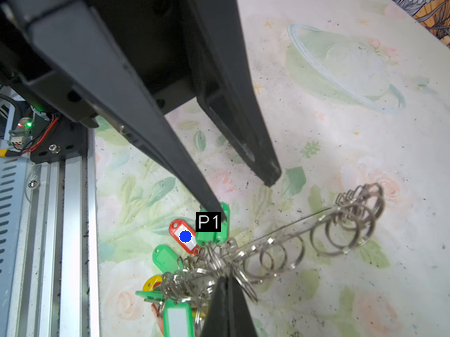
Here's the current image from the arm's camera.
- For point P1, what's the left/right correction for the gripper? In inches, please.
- 1.8 inches to the left
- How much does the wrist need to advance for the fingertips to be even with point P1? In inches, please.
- 4.3 inches
